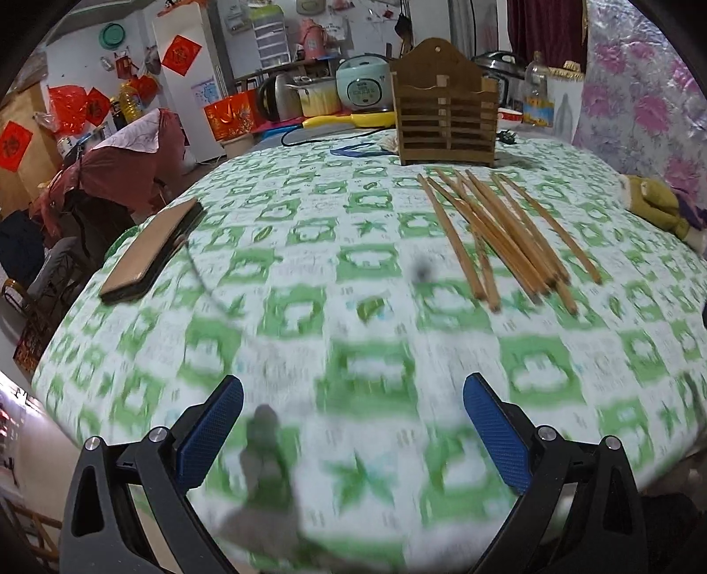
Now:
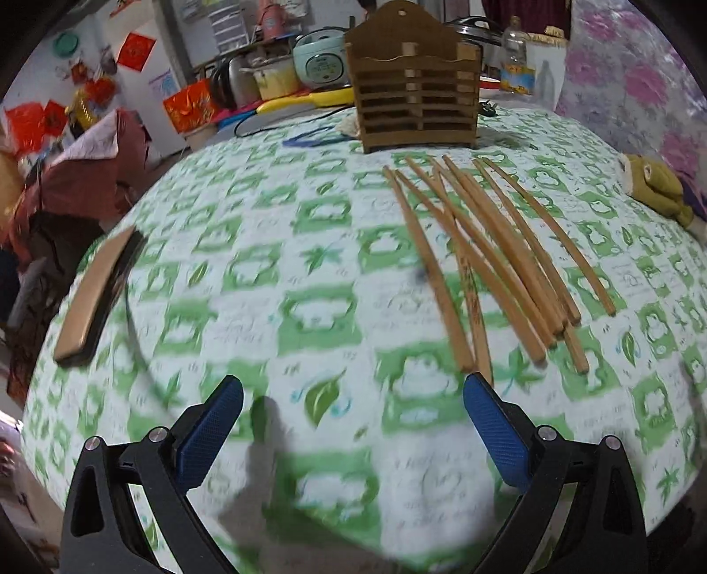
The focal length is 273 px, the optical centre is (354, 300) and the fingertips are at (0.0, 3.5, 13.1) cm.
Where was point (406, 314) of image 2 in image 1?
[434, 262]
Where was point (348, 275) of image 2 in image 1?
[391, 238]
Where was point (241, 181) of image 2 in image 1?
[296, 176]
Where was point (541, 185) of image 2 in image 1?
[546, 195]
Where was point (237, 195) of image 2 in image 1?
[293, 185]
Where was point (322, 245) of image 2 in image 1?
[370, 220]
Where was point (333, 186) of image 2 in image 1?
[377, 184]
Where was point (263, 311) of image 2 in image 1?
[323, 256]
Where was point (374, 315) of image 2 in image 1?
[410, 261]
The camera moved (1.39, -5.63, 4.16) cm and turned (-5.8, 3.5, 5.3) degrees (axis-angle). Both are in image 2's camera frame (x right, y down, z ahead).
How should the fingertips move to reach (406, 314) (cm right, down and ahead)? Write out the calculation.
Same point in image 1: (434, 262)
Lens distortion: small
Corrected for the turn = (434, 262) rotated by (5.8, -3.5, -5.3) degrees = (413, 228)
Parallax in y = 228 - 314 = -86 px
Pixels from centre = 228 - 300 = -72 px
Depth = (focal length × move down - pixels from centre × move ahead) / parallax = (273 × (-5.63) - (-72) × 4.16) / (-86) = (-1536.99 - (-299.52)) / (-86) = -1237.47 / (-86) = 14.4 cm
Right of the camera = (x - centre x) × depth / focal length = (406 - 354) × 14.4 / 273 = 2.7 cm
Down from the camera = (y - centre y) × depth / focal length = (314 - 300) × 14.4 / 273 = 0.7 cm
From the fingertips = (right, down, depth) - fingertips = (2.7, 0.7, 14.4) - (0.0, 3.5, 13.1) = (2.7, -2.8, 1.3) cm
Would the fingertips close on that exact spot? no
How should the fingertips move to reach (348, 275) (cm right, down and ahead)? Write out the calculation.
Same point in image 1: (391, 238)
Lens distortion: small
Corrected for the turn = (391, 238) rotated by (5.8, -3.5, -5.3) degrees = (368, 206)
Parallax in y = 206 - 275 = -69 px
Pixels from centre = 206 - 300 = -94 px
Depth = (focal length × move down - pixels from centre × move ahead) / parallax = (273 × (-5.63) - (-94) × 4.16) / (-69) = (-1536.99 - (-391.04)) / (-69) = -1145.95 / (-69) = 16.6 cm
Right of the camera = (x - centre x) × depth / focal length = (348 - 354) × 16.6 / 273 = -0.4 cm
Down from the camera = (y - centre y) × depth / focal length = (275 - 300) × 16.6 / 273 = -1.5 cm
From the fingertips = (right, down, depth) - fingertips = (-0.4, -1.5, 16.6) - (0.0, 3.5, 13.1) = (-0.4, -5.0, 3.5) cm
Would the fingertips close on that exact spot? no
